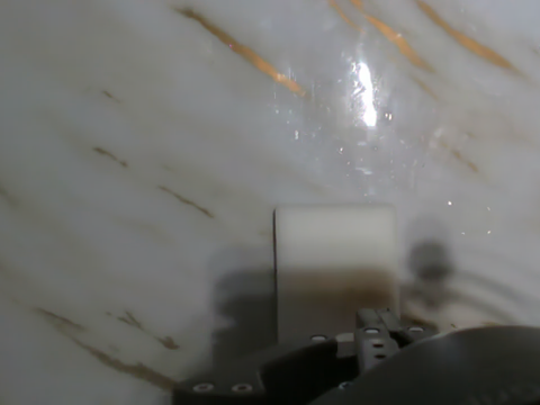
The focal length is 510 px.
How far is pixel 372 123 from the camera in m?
0.303

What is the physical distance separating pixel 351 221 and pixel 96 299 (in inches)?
6.44

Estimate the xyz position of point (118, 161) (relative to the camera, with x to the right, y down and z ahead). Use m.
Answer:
(-0.091, -0.025, 0.313)

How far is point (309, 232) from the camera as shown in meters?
0.281

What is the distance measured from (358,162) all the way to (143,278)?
0.488ft

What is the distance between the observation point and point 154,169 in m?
0.312

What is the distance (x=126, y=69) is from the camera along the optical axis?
1.018 ft

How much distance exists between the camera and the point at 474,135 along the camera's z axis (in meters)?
0.299

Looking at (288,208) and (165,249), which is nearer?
(288,208)

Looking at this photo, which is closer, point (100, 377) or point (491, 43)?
point (491, 43)

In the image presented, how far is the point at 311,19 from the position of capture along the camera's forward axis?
30.2cm

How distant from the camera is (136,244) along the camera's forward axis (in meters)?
0.314

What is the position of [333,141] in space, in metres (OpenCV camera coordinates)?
(0.038, -0.037, 0.305)

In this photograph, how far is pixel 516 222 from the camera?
30.0 centimetres

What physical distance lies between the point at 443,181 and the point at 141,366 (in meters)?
0.216

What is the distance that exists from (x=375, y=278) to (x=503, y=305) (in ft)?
0.288

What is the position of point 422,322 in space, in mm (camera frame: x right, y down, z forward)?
(92, 73, 305)

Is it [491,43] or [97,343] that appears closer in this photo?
[491,43]

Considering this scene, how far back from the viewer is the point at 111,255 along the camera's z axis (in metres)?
0.315

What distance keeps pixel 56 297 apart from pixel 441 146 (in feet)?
0.823
